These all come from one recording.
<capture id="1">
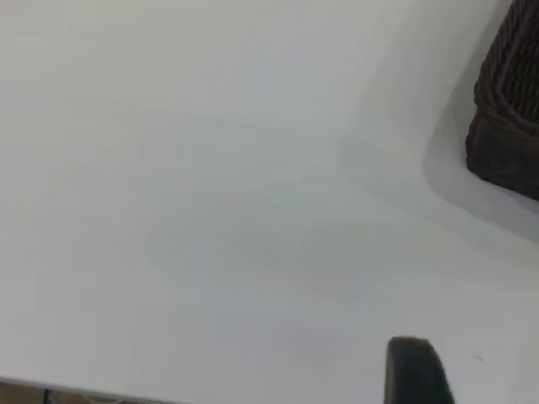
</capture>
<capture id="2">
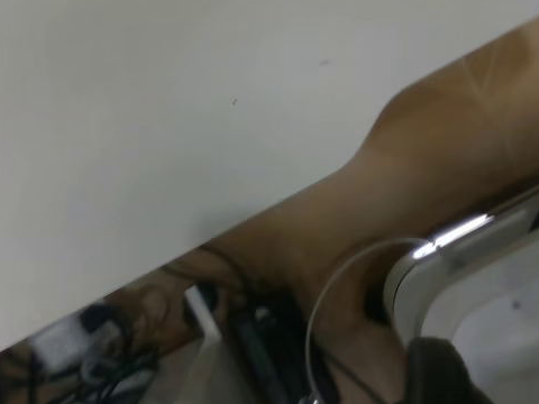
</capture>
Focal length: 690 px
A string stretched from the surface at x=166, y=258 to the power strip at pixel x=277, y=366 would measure 93 cm.
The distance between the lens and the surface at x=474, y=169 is 140 cm.
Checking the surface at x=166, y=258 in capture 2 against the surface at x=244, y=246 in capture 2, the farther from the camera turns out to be the surface at x=244, y=246 in capture 2.
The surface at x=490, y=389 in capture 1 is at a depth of 46 cm.
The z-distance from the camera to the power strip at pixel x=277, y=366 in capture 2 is 130 cm.
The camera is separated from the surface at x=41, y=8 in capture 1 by 59 cm.
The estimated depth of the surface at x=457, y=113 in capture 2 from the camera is 140 cm.
